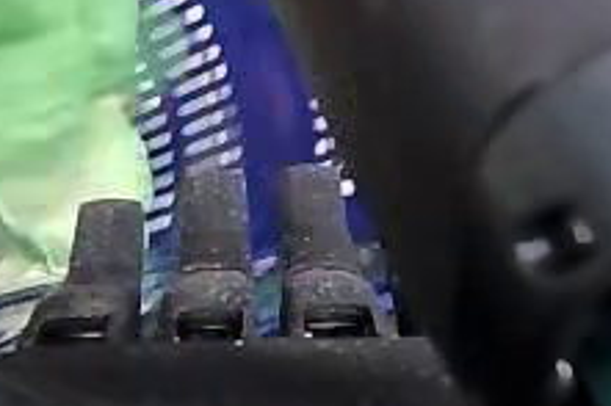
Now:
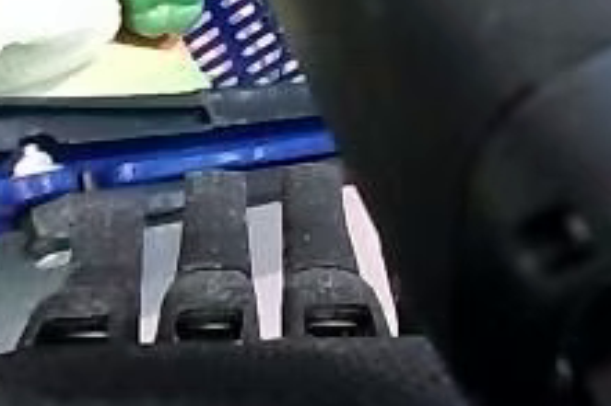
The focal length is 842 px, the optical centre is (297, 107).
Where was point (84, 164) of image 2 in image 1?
out of view
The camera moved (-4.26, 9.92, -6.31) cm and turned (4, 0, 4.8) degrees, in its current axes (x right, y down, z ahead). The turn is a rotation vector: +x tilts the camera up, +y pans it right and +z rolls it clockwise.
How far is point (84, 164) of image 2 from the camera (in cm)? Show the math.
In image 1: out of view, so can't triangulate
Depth ~ 25.9 cm
